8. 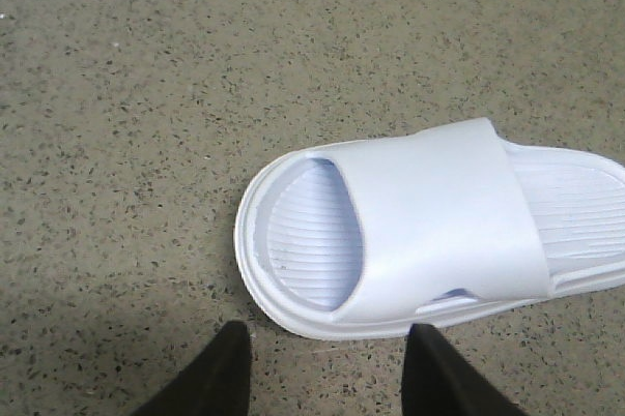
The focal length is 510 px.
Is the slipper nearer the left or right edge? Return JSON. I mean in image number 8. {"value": "right"}
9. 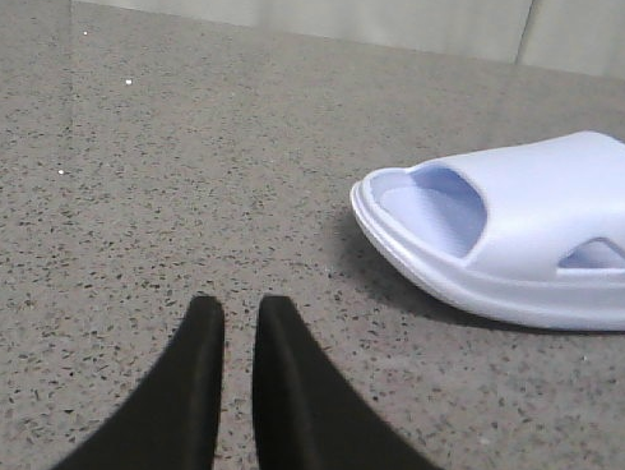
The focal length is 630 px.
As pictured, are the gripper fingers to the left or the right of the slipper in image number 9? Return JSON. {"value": "left"}
